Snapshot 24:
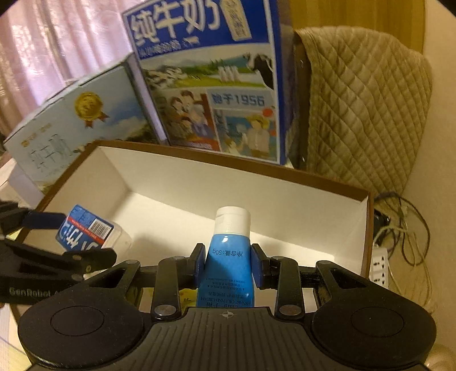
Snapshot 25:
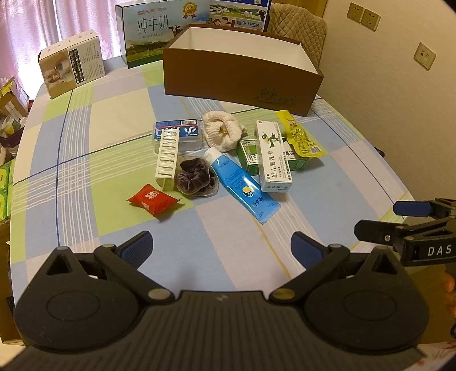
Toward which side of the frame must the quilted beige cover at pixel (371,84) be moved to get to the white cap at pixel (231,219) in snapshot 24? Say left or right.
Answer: Left.
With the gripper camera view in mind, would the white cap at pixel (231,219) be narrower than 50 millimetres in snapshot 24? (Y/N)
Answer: Y.
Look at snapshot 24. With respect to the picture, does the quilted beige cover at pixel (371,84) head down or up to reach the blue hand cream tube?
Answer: Down.
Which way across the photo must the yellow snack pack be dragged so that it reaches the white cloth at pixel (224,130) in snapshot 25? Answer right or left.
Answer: Left.
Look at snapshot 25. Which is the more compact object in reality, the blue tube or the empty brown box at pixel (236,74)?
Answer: The blue tube.
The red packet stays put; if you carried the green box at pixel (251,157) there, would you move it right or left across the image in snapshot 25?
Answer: Left.
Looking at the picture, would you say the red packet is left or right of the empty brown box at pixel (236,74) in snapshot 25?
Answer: Left.
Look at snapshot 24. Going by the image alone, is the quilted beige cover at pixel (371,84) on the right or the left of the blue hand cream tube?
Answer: Right.
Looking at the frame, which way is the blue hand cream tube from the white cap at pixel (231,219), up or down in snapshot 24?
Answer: Down.
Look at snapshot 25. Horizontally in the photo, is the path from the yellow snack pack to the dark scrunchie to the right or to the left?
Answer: Left.
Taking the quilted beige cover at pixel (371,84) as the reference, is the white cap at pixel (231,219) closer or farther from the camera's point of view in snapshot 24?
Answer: Closer.
